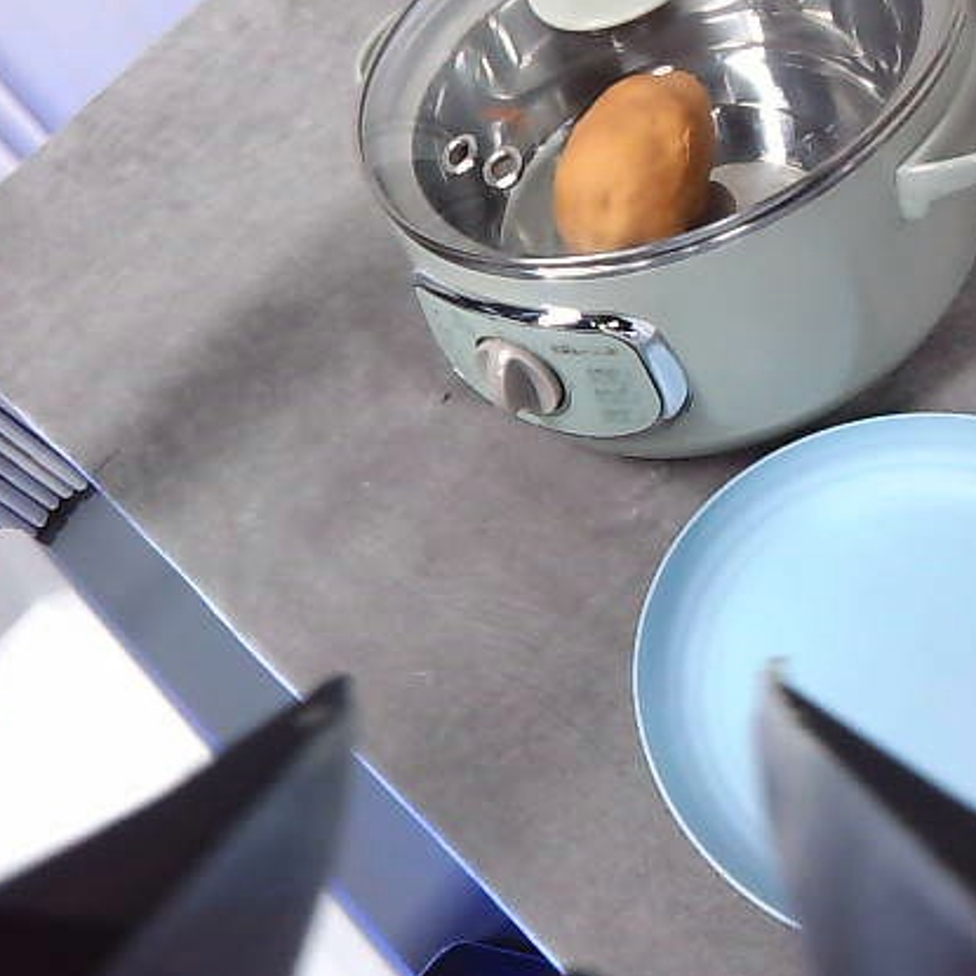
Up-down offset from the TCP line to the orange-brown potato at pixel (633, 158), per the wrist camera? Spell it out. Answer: Up by five centimetres
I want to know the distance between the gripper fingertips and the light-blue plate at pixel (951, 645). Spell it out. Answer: Twenty-nine centimetres
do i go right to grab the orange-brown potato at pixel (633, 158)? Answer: Yes
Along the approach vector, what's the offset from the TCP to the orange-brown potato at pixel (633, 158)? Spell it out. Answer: Thirty-three centimetres
